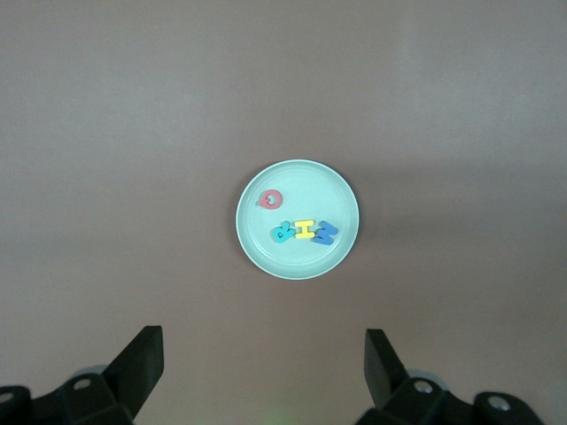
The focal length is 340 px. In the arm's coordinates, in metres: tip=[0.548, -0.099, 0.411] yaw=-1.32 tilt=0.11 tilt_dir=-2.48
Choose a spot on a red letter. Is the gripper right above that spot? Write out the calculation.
Red letter: at (272, 200)
Going straight down, the gripper lands at: (269, 208)
Offset right in the image: about 0.006 m
Offset up in the image: about 0.012 m
Image right, in the arm's axes = (cos(yaw), sin(yaw)) = (cos(-1.32), sin(-1.32)) = (0.248, -0.969)
Image up, in the arm's axes = (-sin(yaw), cos(yaw)) = (0.969, 0.248)
Move = offset right * image right + offset up * image up = 0.006 * (0.248, -0.969) + 0.012 * (0.969, 0.248) = (0.013, -0.003) m
New position = tip + move = (0.548, -0.099) + (0.013, -0.003) = (0.561, -0.102) m
Distance to move = sqrt(0.013^2 + (-0.003)^2) = 0.013 m
Lined up (within 0.02 m)? 0.013 < 0.02, so yes
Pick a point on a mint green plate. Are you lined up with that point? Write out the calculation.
Mint green plate: at (306, 181)
Going straight down, the gripper lands at: (269, 208)
Offset right in the image: about 0.061 m
Offset up in the image: about 0.042 m
Image right, in the arm's axes = (cos(yaw), sin(yaw)) = (cos(-1.32), sin(-1.32)) = (0.248, -0.969)
Image up, in the arm's axes = (-sin(yaw), cos(yaw)) = (0.969, 0.248)
Move = offset right * image right + offset up * image up = 0.061 * (0.248, -0.969) + 0.042 * (0.969, 0.248) = (0.056, -0.049) m
New position = tip + move = (0.548, -0.099) + (0.056, -0.049) = (0.604, -0.148) m
Distance to move = sqrt(0.056^2 + (-0.049)^2) = 0.074 m
Lined up (within 0.02 m)? 0.074 >= 0.02, so no
